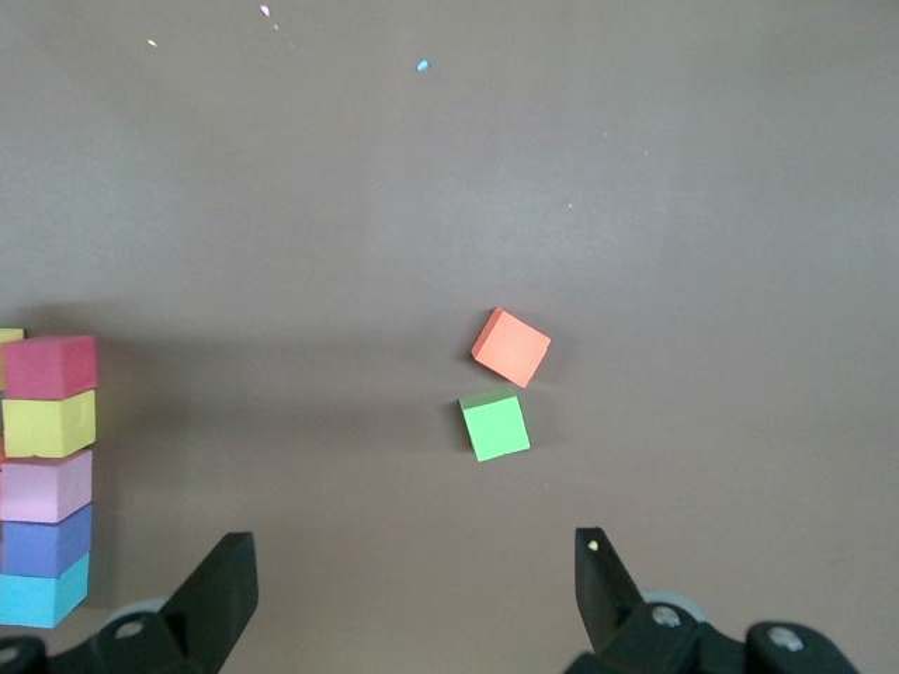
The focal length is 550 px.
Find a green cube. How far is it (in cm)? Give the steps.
Position in the image: (492, 413)
Edges: (487, 394), (503, 454)
Size in pixels = sqrt((503 - 487)**2 + (454 - 394)**2) = 62 px
True size ~ 6.6 cm
Distance = focal length * true size / size in pixels = 550 * 6.6 / 62 = 58.5 cm
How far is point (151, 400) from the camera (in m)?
0.623
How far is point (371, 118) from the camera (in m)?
0.589
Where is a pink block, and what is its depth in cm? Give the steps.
Position in the image: (48, 368)
Edges: (48, 338), (51, 399)
Size in pixels = sqrt((51 - 48)**2 + (399 - 338)**2) = 61 px
True size ~ 6.4 cm
Distance = focal length * true size / size in pixels = 550 * 6.4 / 61 = 57.7 cm
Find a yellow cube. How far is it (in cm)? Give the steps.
Position in the image: (51, 428)
Edges: (48, 402), (53, 457)
Size in pixels = sqrt((53 - 48)**2 + (457 - 402)**2) = 55 px
True size ~ 6.0 cm
Distance = focal length * true size / size in pixels = 550 * 6.0 / 55 = 60.0 cm
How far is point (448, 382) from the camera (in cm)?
62.8
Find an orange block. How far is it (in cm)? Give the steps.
Position in the image: (510, 347)
Edges: (482, 331), (539, 364)
Size in pixels = sqrt((539 - 482)**2 + (364 - 331)**2) = 66 px
True size ~ 7.0 cm
Distance = focal length * true size / size in pixels = 550 * 7.0 / 66 = 58.3 cm
